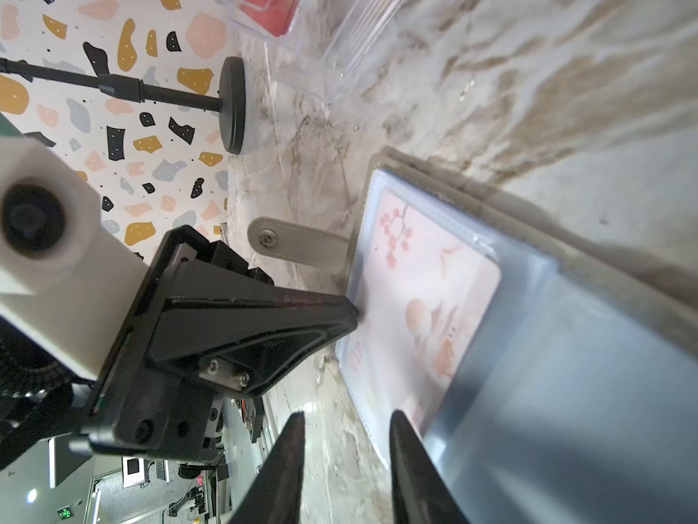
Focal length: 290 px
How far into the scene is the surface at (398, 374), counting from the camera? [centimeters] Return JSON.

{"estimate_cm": 10.7}

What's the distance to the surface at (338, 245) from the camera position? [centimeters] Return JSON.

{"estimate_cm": 14.8}

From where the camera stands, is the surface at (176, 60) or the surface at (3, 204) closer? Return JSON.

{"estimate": "surface at (3, 204)"}

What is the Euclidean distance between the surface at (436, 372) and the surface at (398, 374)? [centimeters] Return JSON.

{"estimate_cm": 2.0}

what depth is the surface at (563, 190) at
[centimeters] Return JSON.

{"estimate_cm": 6.7}

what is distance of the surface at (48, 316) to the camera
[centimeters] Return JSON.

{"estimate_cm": 9.7}

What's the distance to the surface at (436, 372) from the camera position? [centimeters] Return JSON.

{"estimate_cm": 9.0}

